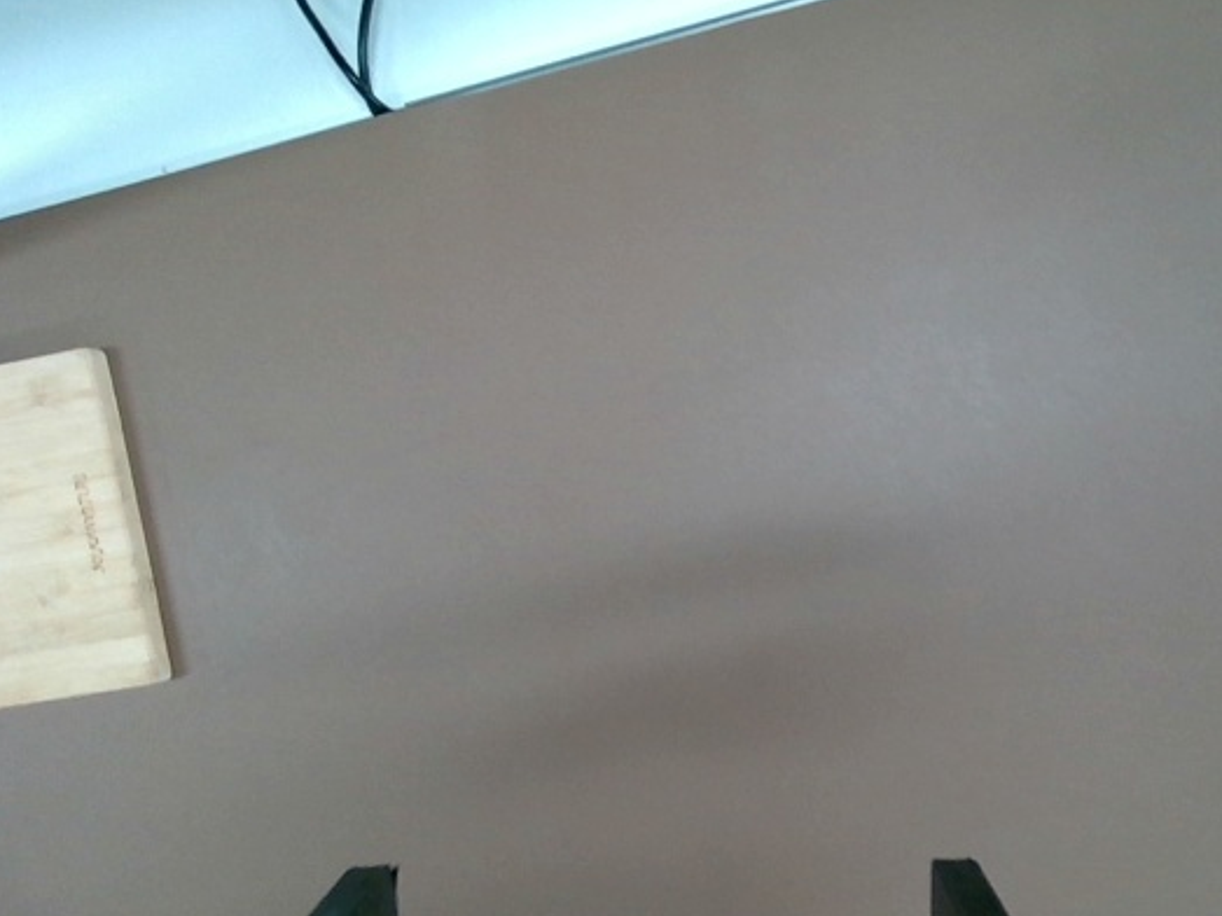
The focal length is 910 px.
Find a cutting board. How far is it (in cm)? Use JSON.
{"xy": [61, 576], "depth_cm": 63.3}
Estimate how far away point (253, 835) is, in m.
0.647
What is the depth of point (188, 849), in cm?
65.3
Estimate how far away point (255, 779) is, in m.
0.643
